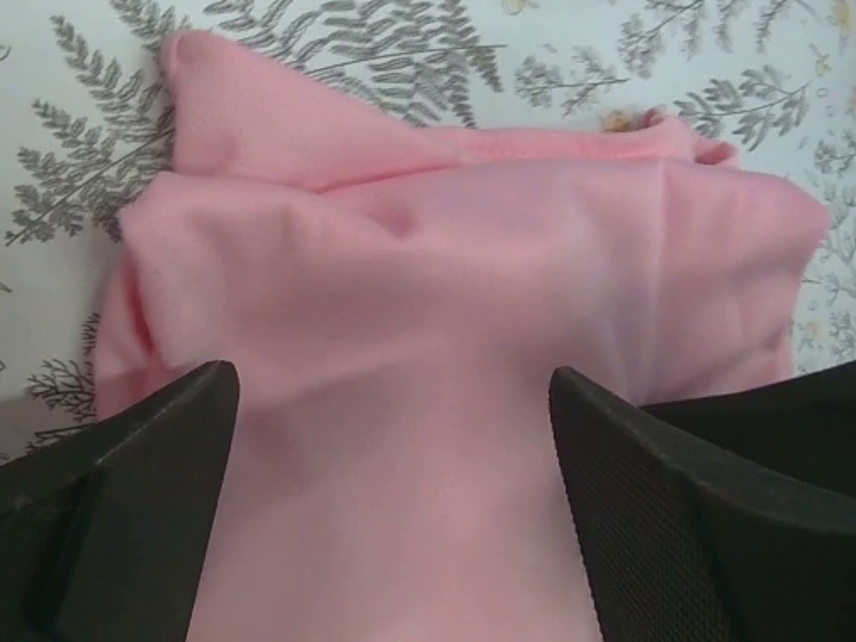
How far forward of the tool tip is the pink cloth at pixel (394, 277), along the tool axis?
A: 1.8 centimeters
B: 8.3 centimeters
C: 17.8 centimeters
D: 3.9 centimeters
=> D
